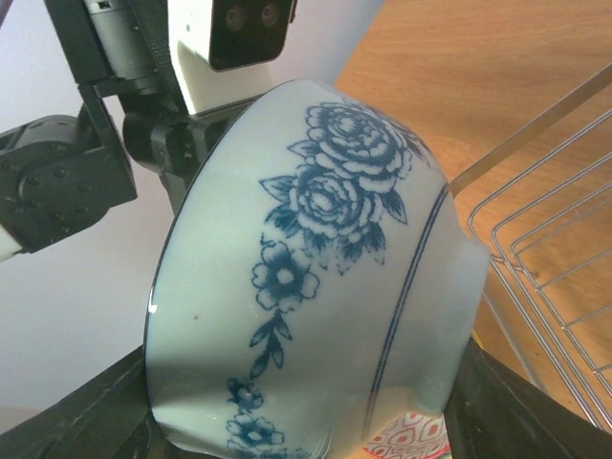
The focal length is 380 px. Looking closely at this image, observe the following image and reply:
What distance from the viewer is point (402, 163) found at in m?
0.08

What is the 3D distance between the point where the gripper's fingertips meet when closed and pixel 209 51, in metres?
0.12

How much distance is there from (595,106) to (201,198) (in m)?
0.37

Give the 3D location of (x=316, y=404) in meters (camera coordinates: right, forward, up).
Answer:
(0.002, 0.071, -0.034)

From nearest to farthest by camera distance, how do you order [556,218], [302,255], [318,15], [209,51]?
[302,255], [209,51], [556,218], [318,15]

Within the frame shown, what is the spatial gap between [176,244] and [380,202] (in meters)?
0.04

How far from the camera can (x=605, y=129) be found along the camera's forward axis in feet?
0.98

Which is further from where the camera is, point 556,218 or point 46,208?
point 556,218

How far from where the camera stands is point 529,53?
37.8 cm

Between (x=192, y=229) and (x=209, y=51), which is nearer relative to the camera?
(x=192, y=229)

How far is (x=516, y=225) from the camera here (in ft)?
1.05

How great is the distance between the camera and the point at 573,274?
0.28m

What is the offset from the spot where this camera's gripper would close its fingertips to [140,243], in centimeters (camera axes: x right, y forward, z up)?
(-27.3, 53.0, 0.6)

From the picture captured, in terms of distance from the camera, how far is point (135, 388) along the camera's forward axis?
0.238 feet

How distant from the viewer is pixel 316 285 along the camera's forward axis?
69mm

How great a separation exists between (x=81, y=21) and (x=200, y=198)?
183mm

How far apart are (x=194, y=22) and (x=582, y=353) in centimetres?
30.5

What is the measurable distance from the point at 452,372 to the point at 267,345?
44mm

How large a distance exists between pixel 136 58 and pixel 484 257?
0.20 m

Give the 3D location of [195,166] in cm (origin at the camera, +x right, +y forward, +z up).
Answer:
(-4.8, 16.7, 2.7)

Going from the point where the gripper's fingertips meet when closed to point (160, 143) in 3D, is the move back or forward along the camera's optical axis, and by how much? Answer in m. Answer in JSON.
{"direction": "forward", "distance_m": 0.066}

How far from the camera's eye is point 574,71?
337 millimetres

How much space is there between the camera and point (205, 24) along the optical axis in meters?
0.14

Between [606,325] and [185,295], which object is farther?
[606,325]

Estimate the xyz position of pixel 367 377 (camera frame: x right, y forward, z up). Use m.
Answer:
(0.013, 0.074, -0.030)

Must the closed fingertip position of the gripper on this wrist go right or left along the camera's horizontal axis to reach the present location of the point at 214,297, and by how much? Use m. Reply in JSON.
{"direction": "left", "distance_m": 0.017}

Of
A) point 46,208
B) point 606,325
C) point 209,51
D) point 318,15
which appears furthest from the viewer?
point 318,15
